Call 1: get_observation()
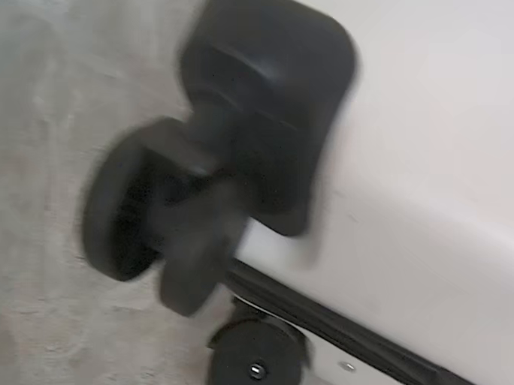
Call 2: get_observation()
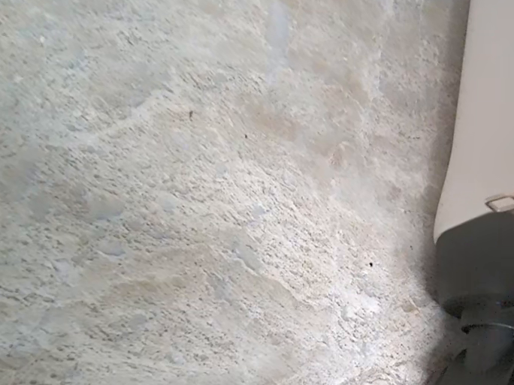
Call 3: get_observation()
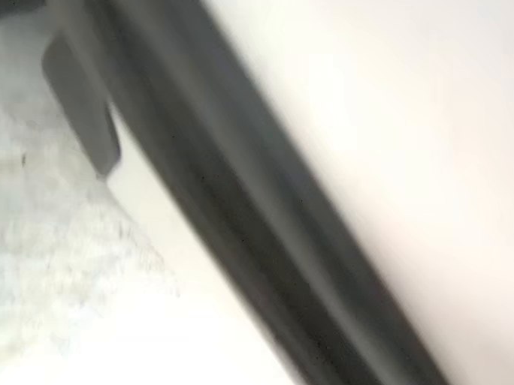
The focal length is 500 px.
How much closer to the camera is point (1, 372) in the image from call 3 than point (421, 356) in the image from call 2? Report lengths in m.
0.042 m.
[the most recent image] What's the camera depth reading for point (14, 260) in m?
0.179 m.
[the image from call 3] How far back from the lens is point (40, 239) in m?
0.183 m.
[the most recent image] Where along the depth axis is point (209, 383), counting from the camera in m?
0.193 m.
